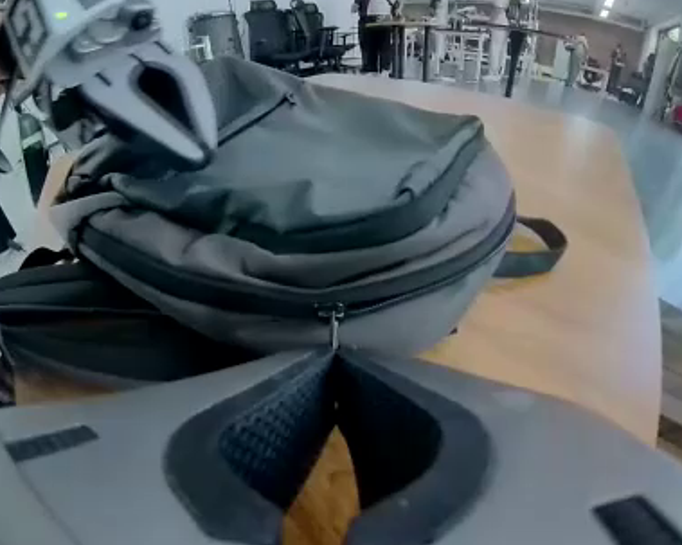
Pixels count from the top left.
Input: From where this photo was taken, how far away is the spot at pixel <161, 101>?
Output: 16.9 cm.
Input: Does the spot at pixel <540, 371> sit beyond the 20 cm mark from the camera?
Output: No.
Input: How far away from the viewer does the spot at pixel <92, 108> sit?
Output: 12.6 cm.
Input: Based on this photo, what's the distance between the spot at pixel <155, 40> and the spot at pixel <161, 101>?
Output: 5.2 cm.
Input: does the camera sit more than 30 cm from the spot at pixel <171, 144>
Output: No.
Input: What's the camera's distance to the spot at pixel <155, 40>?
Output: 14.1 cm.
